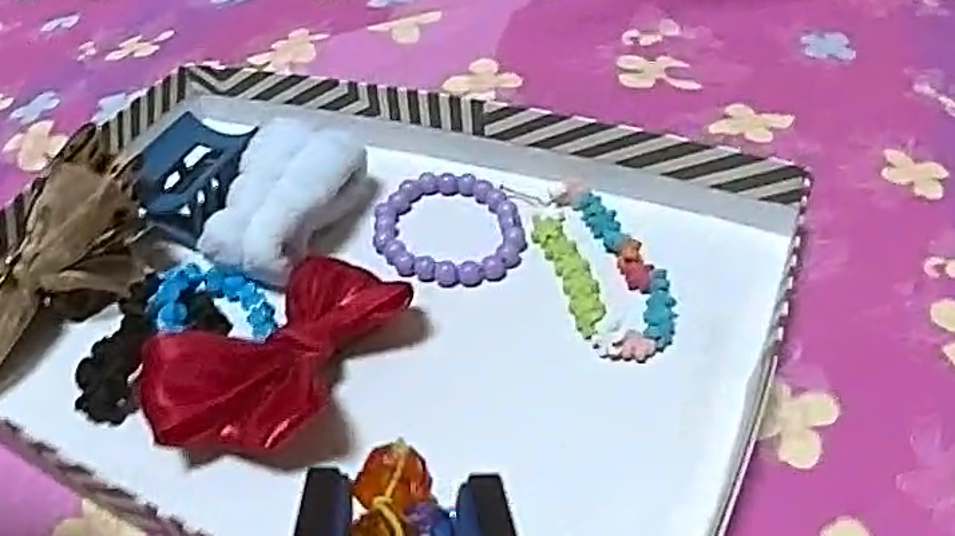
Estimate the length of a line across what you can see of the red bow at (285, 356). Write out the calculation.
Physical size ≈ 10.3 cm
Endpoints: (150, 425), (412, 292)
Size in pixels = √((412 - 150)² + (425 - 292)²) = 294 px
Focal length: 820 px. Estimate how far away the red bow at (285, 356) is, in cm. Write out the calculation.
Depth = focal length · physical size / size in pixels = 820 · 10.3 / 294 = 28.7 cm
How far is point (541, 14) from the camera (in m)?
0.469
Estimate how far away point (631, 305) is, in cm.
30.1
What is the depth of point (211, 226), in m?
0.329
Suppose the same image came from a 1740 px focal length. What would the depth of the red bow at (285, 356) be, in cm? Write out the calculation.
Depth = focal length · physical size / size in pixels = 1740 · 10.3 / 294 = 61.0 cm
